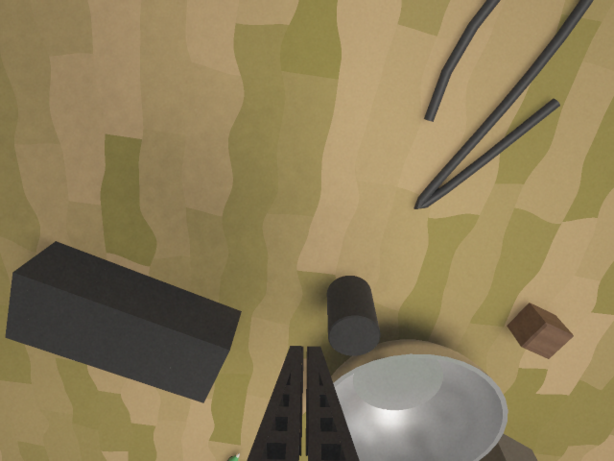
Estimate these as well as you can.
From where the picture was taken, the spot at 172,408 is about 29.8 centimetres away.
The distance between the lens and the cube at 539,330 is 22.5 centimetres.
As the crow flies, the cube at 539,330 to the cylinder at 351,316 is 12.1 centimetres.
